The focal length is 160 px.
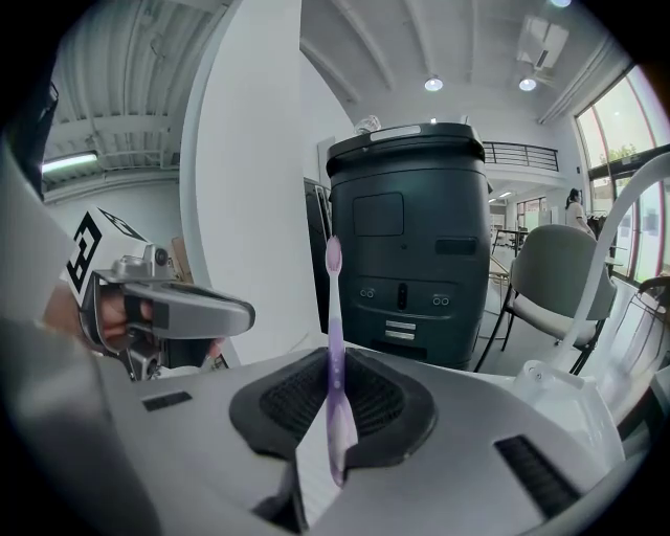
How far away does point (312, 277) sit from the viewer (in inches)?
16.02

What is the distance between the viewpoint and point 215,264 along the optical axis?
0.682 ft

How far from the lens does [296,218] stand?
346 millimetres

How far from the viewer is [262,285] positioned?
28.4 cm

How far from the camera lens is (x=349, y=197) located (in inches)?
18.73

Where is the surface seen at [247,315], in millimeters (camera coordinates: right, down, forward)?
(-71, 37, 112)

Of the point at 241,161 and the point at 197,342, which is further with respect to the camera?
the point at 241,161

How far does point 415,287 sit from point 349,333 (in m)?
0.312

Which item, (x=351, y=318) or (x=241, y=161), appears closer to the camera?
(x=241, y=161)

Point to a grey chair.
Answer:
(554, 274)

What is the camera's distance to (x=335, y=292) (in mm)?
132

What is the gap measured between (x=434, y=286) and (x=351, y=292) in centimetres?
27.3

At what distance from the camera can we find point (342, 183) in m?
0.478

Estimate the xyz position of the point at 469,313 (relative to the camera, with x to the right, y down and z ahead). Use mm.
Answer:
(403, 137, 389)

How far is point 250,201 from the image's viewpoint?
248 mm

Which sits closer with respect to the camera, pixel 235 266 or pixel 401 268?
pixel 235 266

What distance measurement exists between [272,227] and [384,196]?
317 millimetres

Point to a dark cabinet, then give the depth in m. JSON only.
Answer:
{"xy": [410, 236], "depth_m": 0.413}

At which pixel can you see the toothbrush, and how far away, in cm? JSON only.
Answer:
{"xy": [335, 345], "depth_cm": 11.0}

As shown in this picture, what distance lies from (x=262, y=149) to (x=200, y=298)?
29.8 centimetres
